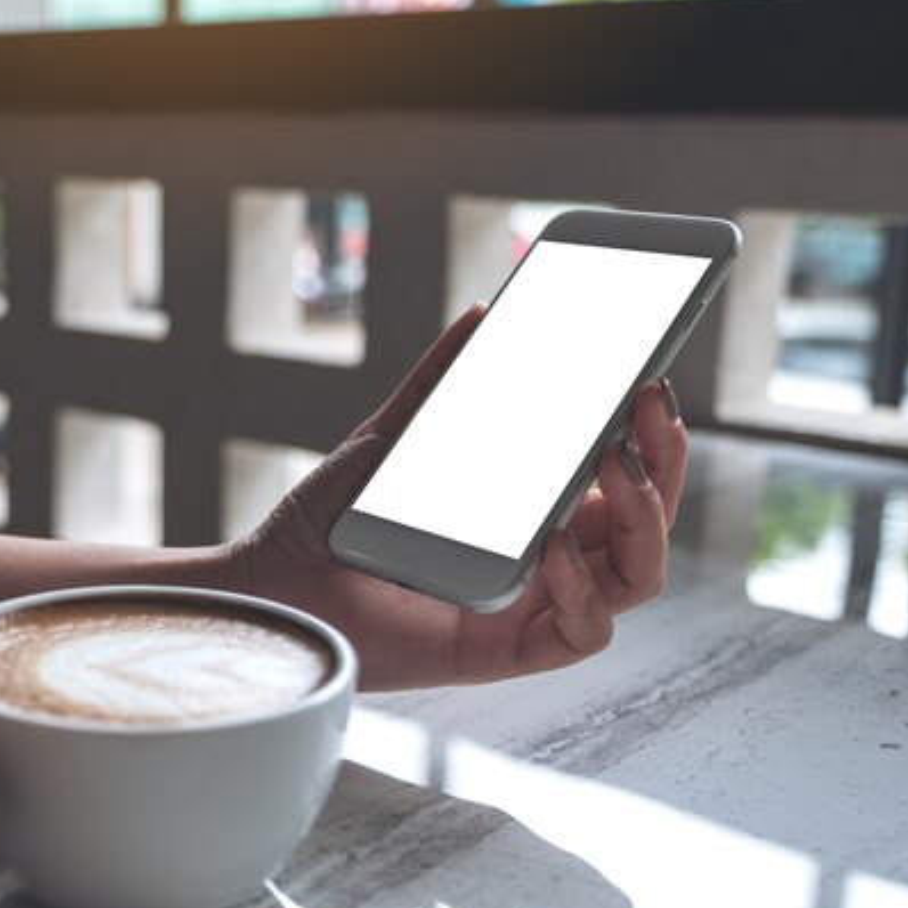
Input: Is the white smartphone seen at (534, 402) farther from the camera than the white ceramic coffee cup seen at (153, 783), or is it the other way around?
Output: The white smartphone.
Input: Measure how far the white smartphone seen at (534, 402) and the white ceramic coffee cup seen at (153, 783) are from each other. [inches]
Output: Around 9.6 in.
